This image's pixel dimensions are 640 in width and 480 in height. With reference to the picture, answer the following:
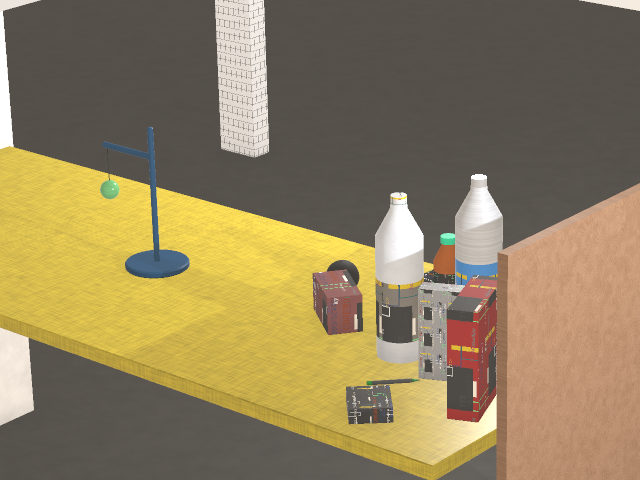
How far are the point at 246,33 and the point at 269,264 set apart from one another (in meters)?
2.787

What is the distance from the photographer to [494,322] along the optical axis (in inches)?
150.13

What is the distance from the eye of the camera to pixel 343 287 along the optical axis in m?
4.167

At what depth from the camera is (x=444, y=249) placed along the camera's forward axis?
4.152 m

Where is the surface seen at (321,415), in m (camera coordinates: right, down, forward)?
(0.003, 0.305, 3.818)

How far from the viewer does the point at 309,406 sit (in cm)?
385.4

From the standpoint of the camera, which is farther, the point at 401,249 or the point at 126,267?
the point at 126,267

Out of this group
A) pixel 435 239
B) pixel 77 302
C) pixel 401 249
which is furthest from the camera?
pixel 435 239

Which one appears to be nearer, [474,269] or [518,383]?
[518,383]

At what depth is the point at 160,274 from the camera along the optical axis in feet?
14.549

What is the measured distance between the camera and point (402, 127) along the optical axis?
759.9 centimetres

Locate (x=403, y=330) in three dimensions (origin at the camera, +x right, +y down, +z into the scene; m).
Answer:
(0.152, 0.164, 3.994)

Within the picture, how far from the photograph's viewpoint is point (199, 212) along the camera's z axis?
4.797 meters

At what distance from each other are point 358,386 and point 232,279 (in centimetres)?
64.0

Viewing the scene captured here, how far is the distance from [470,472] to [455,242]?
1.205 meters

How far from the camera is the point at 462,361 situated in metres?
3.744

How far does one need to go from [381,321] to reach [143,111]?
3.958 m
